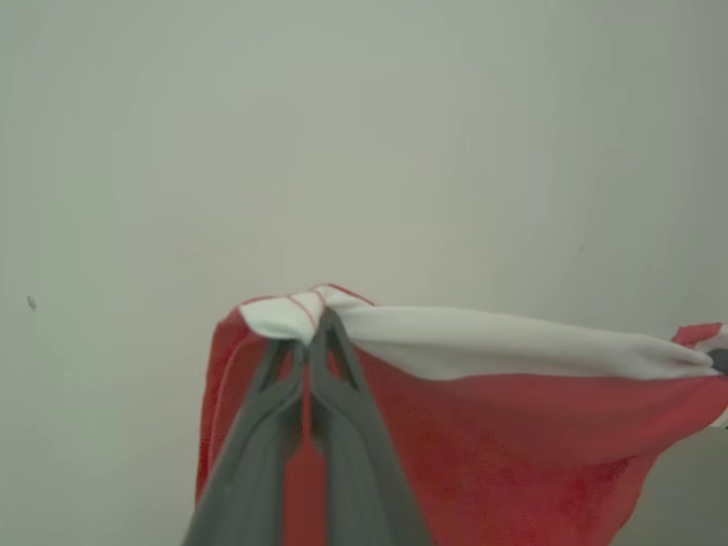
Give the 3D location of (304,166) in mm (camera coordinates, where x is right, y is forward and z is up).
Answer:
(-45, 341, 80)

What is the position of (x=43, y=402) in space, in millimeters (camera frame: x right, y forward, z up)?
(-202, 251, -81)

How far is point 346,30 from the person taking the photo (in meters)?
0.340

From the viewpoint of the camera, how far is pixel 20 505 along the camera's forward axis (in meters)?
0.246

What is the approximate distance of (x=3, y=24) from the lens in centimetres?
22.2

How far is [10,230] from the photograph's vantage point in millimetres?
234

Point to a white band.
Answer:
(496,340)

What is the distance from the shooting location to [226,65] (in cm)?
29.6

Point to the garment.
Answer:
[523, 439]

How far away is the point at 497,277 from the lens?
19.02 inches

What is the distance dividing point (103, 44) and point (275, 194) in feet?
0.462

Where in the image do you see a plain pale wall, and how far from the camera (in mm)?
(77,141), 250 mm

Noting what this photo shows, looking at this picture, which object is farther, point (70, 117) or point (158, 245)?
point (158, 245)

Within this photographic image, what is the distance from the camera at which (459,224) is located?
442mm

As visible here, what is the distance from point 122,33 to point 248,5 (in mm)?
84

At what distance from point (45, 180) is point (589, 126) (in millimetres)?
573

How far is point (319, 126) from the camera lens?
0.342 metres

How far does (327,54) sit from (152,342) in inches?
9.50

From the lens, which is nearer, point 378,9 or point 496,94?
point 378,9

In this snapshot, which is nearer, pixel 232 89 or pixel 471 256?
pixel 232 89
